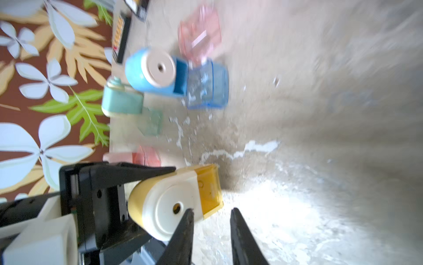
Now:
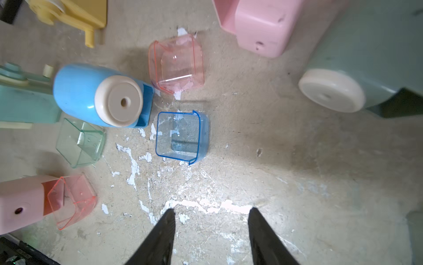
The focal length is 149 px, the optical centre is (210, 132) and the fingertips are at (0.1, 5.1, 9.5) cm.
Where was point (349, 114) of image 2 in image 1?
out of view
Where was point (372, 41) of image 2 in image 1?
out of view
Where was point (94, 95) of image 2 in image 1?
[140, 65]
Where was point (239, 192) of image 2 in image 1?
[261, 129]
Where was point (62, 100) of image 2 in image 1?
[129, 77]
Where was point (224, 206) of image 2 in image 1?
[248, 148]
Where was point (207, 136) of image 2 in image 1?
[227, 85]
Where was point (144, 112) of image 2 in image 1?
[181, 83]
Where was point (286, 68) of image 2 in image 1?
out of view
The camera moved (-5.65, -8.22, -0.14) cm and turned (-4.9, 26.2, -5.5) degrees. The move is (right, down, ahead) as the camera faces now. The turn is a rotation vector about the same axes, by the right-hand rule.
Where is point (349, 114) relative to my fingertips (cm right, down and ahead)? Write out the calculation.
In image 1: out of view, so can't triangulate
Depth by eye ≈ 14.5 cm
Right of the camera ≈ 13.6 cm
Down from the camera ≈ -1.6 cm
Offset = (right, down, depth) − fingertips = (13.6, -1.6, 14.5) − (0.1, 5.1, 9.5) = (13.5, -6.7, 5.0) cm
Between the fingers? no
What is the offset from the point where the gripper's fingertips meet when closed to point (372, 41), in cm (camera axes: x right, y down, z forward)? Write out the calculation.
In image 1: out of view, so can't triangulate
Depth by eye ≈ 9.5 cm
Right of the camera ≈ 10.4 cm
Down from the camera ≈ -5.4 cm
Offset = (right, down, depth) − fingertips = (10.4, -5.4, 9.5) − (0.1, 5.1, 9.5) = (10.3, -10.5, 0.0) cm
Between the fingers? no
